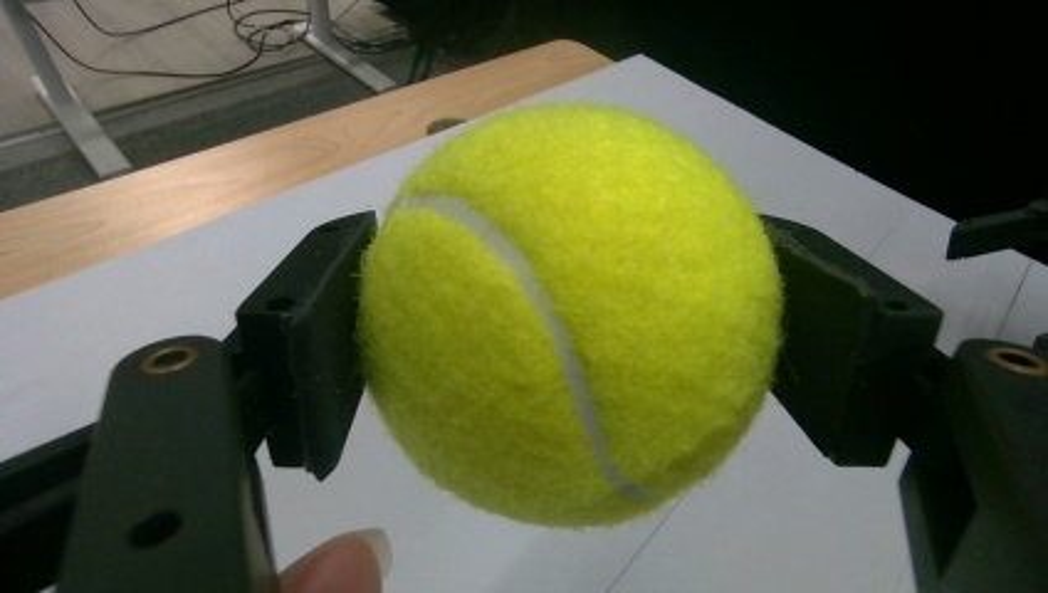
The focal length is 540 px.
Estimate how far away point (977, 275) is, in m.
0.412
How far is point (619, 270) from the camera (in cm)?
7.0
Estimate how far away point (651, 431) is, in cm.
7.4
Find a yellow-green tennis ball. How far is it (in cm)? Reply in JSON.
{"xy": [572, 292], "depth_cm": 7.0}
